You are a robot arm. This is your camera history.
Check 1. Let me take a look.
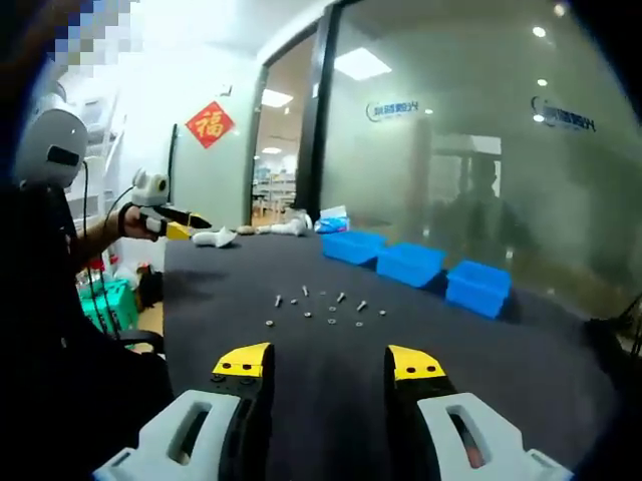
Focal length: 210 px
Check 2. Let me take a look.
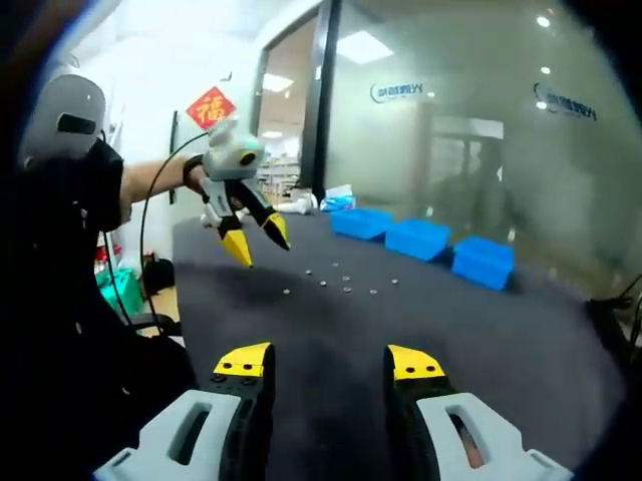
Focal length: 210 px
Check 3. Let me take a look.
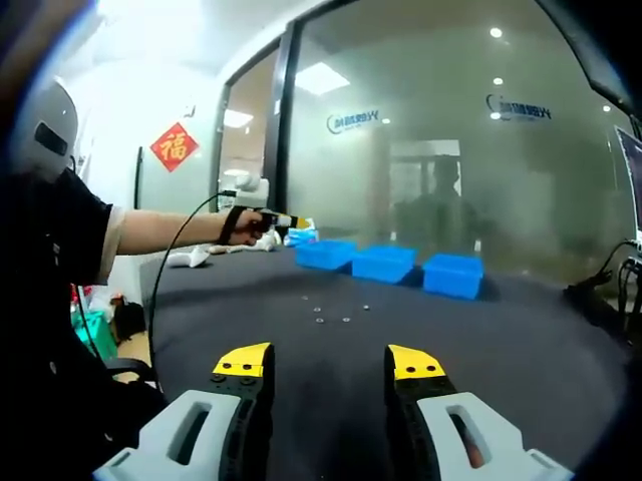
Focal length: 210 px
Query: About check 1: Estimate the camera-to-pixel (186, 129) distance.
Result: The depth of pixel (186, 129) is 124.4 centimeters.
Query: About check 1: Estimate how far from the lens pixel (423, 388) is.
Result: Looking through the camera, pixel (423, 388) is about 6.3 centimeters away.
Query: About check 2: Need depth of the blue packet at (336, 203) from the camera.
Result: The depth of the blue packet at (336, 203) is 83.6 centimeters.
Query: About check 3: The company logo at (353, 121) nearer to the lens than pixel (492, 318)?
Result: no
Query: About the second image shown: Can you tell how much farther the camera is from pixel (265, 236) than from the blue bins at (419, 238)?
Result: Along the optical axis, pixel (265, 236) is offset behind the blue bins at (419, 238) by 8.5 centimeters.
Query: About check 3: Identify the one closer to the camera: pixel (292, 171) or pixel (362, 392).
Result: Of pixel (292, 171) and pixel (362, 392), the one in front from the camera's view is pixel (362, 392).
